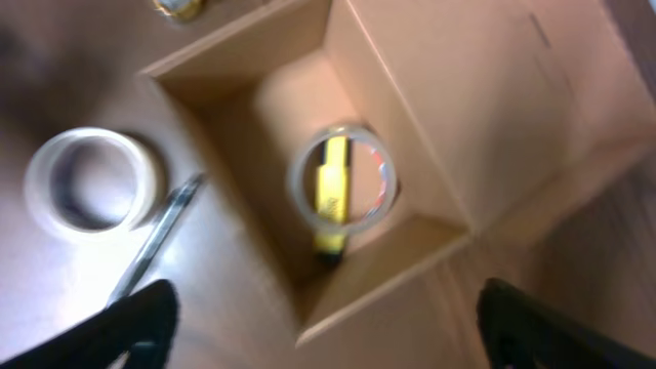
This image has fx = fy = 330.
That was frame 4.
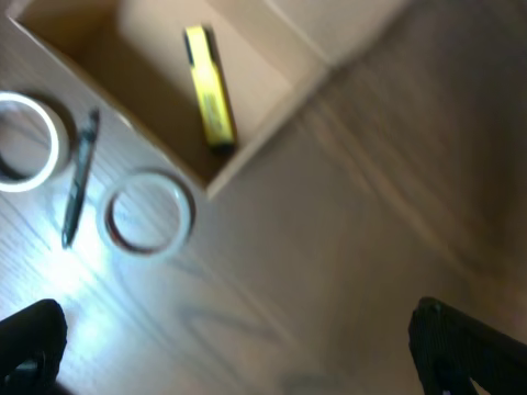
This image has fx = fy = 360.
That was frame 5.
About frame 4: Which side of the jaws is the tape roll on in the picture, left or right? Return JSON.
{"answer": "left"}
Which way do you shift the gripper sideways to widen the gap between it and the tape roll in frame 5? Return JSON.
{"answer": "right"}
